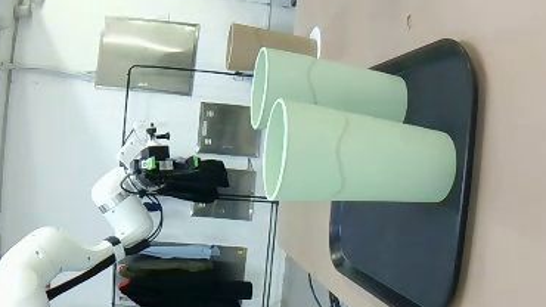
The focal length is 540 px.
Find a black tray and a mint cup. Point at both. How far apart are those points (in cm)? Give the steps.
Black tray: at (394, 248), depth ≈ 56.6 cm
Mint cup: at (325, 154), depth ≈ 41.6 cm
Offset across the image ≈ 12.3 cm
Depth offset = 56.6 − 41.6 = 15.0 cm
Distance = √(offset across the image² + depth offset²) = √(12.3² + 15.0²) = 19.4 cm
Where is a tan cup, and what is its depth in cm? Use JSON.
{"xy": [244, 42], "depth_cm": 89.3}
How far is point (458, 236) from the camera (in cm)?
42.7
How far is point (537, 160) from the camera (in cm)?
34.1
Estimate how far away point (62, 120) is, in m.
4.12
